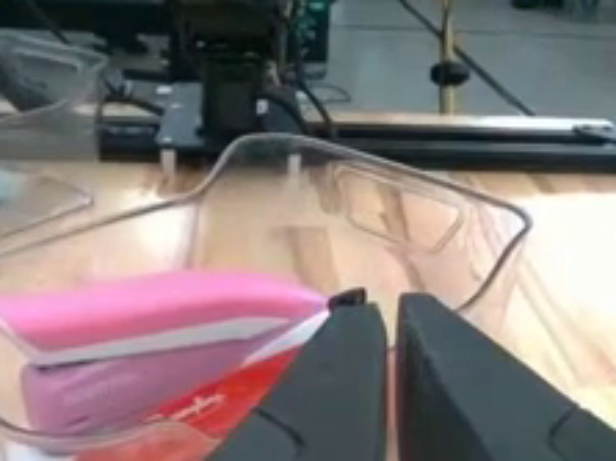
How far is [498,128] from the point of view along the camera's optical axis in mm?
842

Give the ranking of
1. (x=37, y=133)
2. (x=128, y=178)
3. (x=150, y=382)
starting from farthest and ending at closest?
(x=128, y=178) → (x=37, y=133) → (x=150, y=382)

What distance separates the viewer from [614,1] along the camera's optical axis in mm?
5888

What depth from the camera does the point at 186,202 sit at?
676mm

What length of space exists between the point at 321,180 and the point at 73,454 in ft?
1.551

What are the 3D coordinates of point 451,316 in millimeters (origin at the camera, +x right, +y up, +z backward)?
(15, -9, -96)

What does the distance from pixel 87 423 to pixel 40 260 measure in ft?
0.780

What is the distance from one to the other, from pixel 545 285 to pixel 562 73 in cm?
457.0

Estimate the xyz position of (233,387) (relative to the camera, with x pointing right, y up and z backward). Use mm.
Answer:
(-27, -58, -334)

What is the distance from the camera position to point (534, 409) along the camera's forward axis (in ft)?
0.244

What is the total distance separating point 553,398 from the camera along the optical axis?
77mm

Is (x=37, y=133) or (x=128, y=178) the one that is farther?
(x=128, y=178)

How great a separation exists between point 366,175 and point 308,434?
0.689 metres

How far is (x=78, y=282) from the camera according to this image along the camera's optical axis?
54.6cm

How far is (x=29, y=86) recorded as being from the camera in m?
0.710

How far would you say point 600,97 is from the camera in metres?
4.392

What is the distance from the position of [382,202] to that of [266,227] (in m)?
0.107

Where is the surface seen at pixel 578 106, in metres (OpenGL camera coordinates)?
(1.285, 0.593, -4.217)

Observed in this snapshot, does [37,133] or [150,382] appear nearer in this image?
[150,382]

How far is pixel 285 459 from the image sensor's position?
6.6cm

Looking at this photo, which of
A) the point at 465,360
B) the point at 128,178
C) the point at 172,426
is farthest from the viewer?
the point at 128,178

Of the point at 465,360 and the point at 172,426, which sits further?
the point at 172,426
